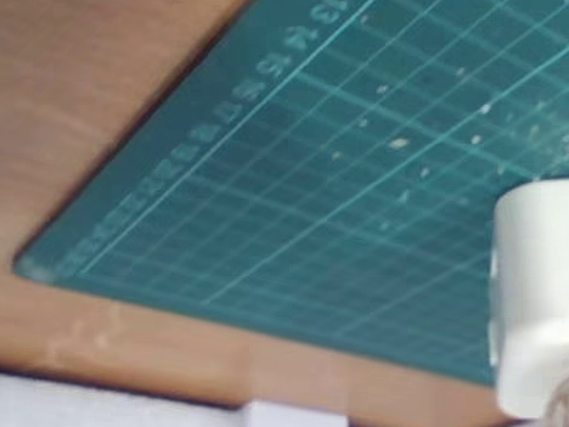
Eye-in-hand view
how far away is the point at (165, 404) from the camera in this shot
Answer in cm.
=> That's 57.1 cm.
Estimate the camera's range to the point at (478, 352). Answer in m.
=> 0.483 m, roughly.
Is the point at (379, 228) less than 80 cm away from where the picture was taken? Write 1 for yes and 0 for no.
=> 1
